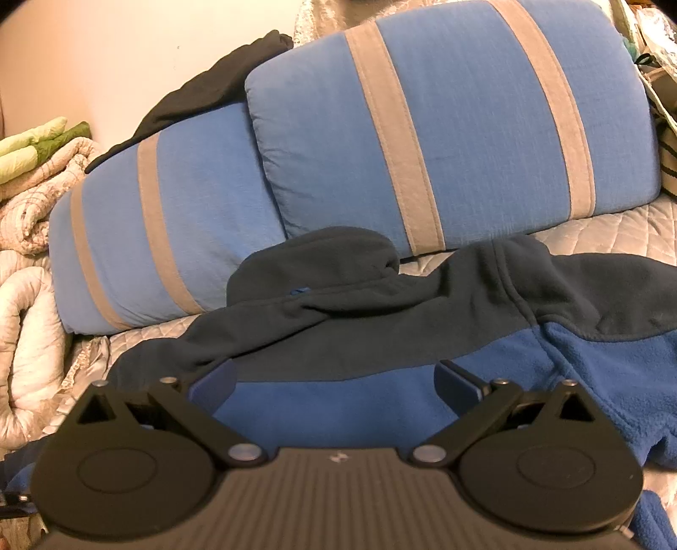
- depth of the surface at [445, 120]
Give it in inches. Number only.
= 11.9
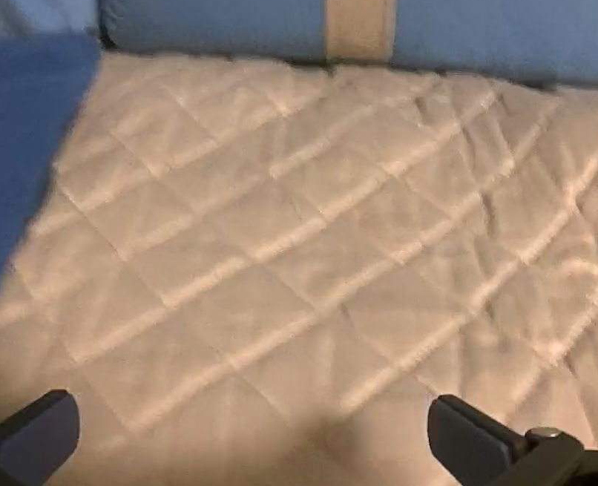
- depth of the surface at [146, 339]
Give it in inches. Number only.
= 7.8
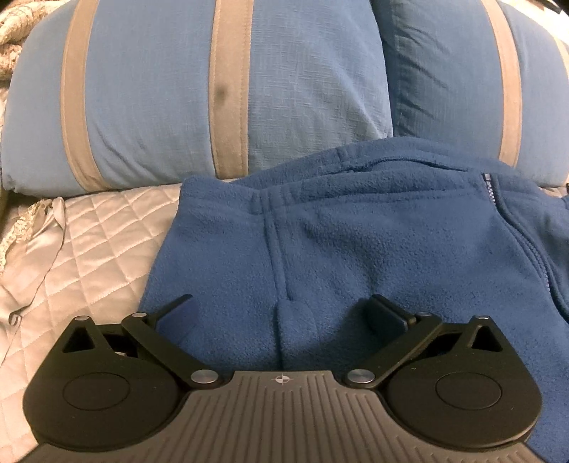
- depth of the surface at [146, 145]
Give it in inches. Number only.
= 9.7
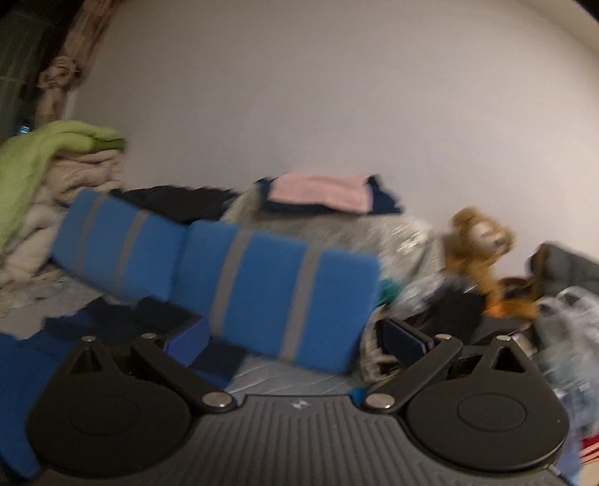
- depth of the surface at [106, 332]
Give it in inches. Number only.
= 22.3
